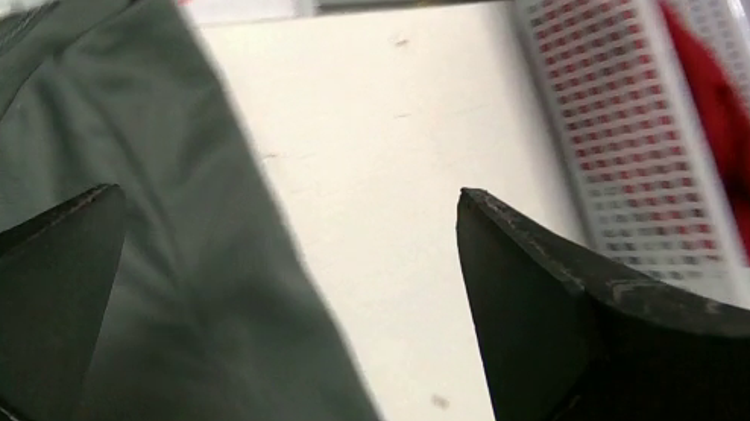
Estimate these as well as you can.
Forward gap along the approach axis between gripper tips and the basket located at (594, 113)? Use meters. I'd say 0.199 m.
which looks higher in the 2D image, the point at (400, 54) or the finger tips In the 2D image, the point at (400, 54) appears higher than the finger tips.
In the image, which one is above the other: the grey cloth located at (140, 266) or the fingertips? In the image, the fingertips are above the grey cloth located at (140, 266).
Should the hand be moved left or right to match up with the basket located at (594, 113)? Should be right.
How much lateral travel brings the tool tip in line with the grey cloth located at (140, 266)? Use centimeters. Roughly 5.9 cm left for the grey cloth located at (140, 266).
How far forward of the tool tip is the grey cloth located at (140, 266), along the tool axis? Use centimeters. About 2.2 cm.
